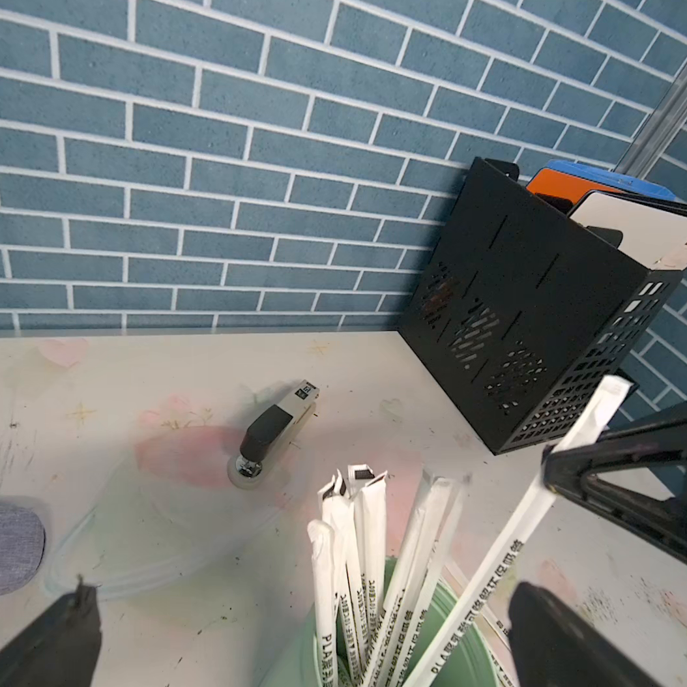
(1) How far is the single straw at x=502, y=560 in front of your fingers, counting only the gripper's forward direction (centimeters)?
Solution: about 7.8 centimeters
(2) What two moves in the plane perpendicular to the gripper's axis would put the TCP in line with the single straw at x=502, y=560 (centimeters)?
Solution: right: 9.4 centimeters, down: 8.7 centimeters
